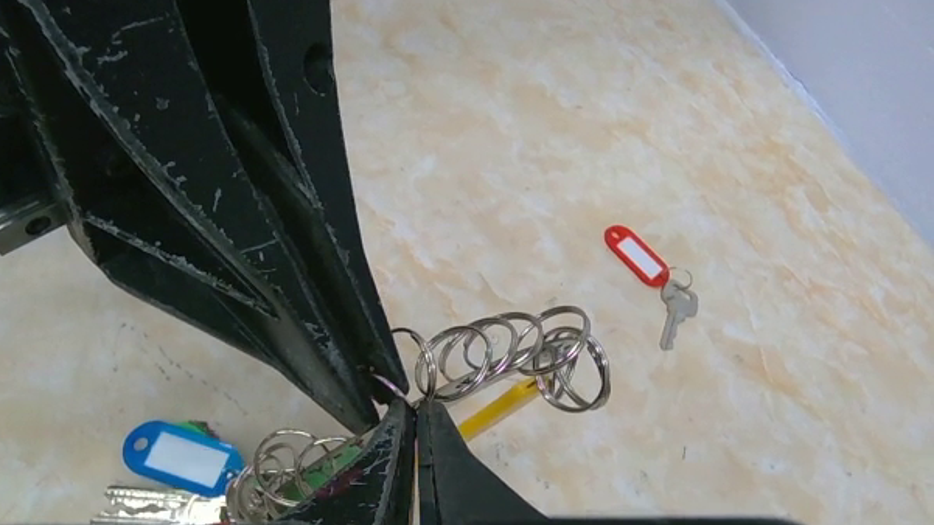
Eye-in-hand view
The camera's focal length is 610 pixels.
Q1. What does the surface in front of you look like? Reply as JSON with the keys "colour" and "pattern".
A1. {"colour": "beige", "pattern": "marbled"}

Q2. Figure out the distance from the fingertips to the silver key at (143, 504).
A2. roughly 144 mm

Q3. Estimate the distance from the camera to the blue tag at (181, 454).
A3. roughly 232 mm

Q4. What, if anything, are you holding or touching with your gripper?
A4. a bunch of linked metal rings

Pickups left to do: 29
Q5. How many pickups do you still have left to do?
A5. 29 pickups

Q6. Does the blue tag at (181, 454) appear on the right-hand side relative to the gripper? (Y/N)
A6. N

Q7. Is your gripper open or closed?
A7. My gripper is closed, with its fingertips together.

